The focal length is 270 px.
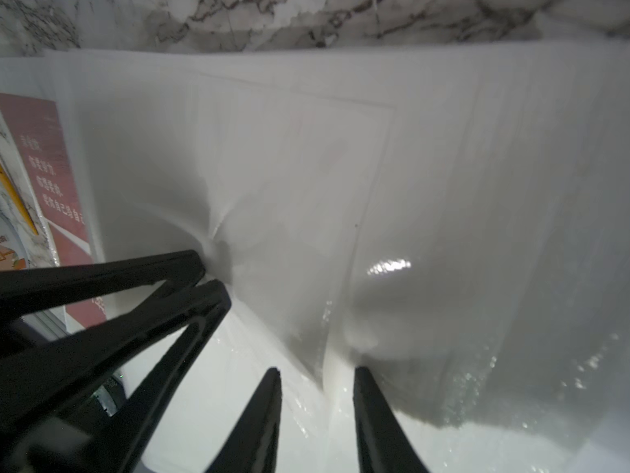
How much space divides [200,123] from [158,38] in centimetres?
4.5

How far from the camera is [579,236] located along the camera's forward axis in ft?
0.211

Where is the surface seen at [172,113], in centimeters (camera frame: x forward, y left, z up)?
(11.5, 6.0, 4.8)

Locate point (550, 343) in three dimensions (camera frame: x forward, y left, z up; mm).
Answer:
(76, -66, -28)

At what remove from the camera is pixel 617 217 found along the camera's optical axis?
0.196 ft

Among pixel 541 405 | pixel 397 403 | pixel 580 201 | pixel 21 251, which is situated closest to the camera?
pixel 580 201

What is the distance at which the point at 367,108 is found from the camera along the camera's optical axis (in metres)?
0.078

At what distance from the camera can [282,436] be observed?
0.153m

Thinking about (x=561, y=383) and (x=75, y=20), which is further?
(x=75, y=20)

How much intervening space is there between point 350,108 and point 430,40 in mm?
25

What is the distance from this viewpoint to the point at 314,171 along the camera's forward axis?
88mm

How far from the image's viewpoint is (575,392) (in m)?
0.077

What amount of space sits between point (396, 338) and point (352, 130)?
6.8 cm

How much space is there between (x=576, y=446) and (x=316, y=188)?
10.8 centimetres

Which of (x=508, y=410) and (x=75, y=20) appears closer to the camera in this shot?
(x=508, y=410)

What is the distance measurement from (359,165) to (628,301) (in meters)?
0.072

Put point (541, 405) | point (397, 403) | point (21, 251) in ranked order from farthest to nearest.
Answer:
point (21, 251) → point (397, 403) → point (541, 405)

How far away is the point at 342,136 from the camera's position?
82 mm

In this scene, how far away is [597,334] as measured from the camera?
0.070 m

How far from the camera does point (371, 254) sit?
8.9 cm

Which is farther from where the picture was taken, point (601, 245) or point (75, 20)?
point (75, 20)

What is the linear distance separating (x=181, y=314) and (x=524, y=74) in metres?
0.124

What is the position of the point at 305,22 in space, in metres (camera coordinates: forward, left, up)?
(0.084, 0.003, 0.062)
